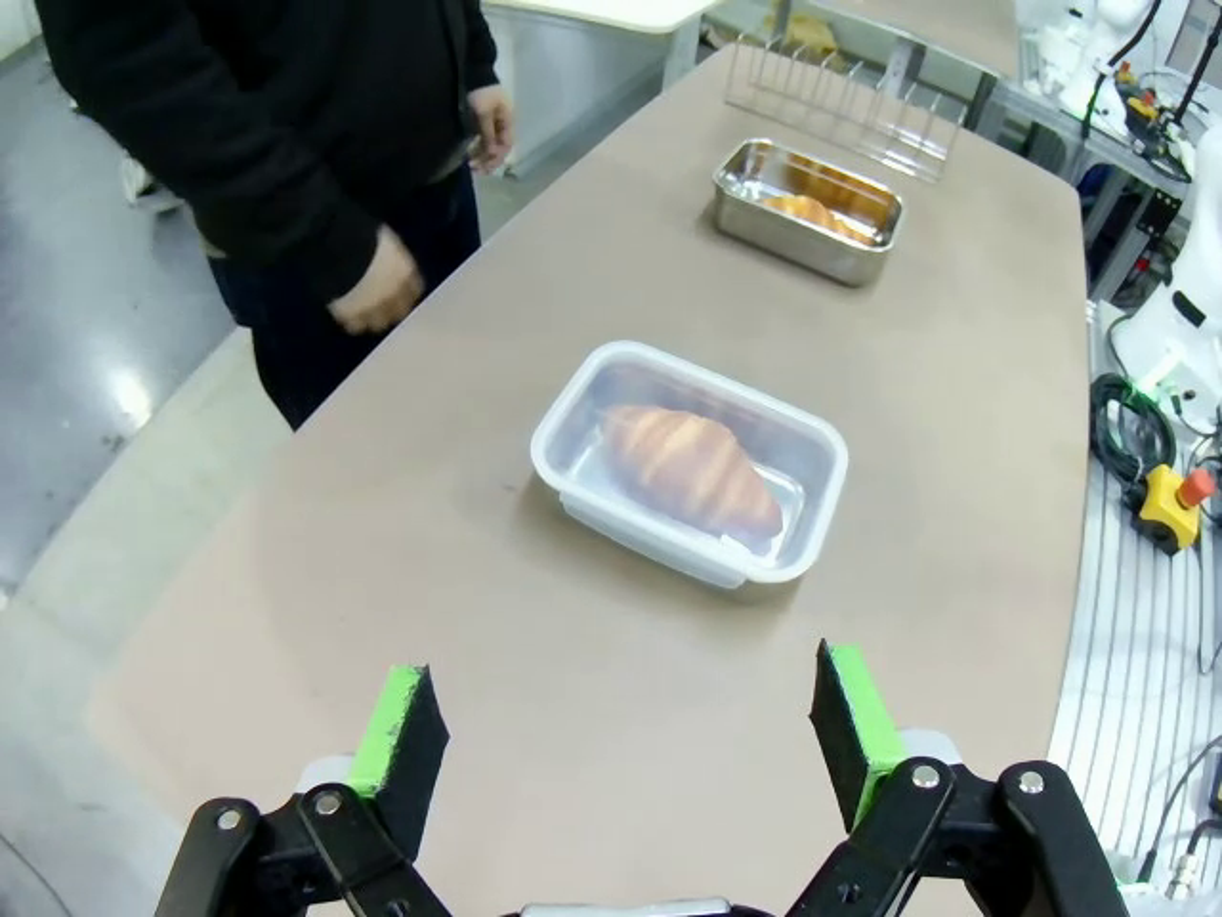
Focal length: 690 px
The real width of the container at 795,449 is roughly 13.3 centimetres.
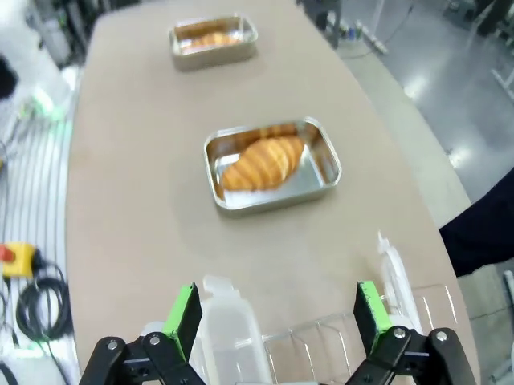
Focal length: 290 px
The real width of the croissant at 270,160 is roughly 7.3 centimetres.
